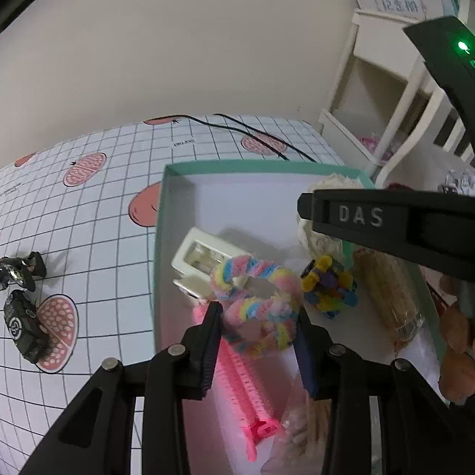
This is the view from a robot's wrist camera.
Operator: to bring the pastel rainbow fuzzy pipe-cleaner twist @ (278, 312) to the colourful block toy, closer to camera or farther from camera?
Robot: farther
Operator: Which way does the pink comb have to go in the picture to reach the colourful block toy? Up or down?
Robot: up
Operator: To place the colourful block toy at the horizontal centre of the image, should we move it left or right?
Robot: left
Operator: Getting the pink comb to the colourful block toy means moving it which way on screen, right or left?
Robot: right
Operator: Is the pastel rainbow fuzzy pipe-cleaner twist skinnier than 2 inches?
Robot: yes
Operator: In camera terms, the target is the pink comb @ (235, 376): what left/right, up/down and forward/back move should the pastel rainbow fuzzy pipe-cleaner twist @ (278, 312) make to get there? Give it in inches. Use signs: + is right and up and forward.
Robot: (-0.8, -1.8, +0.8)
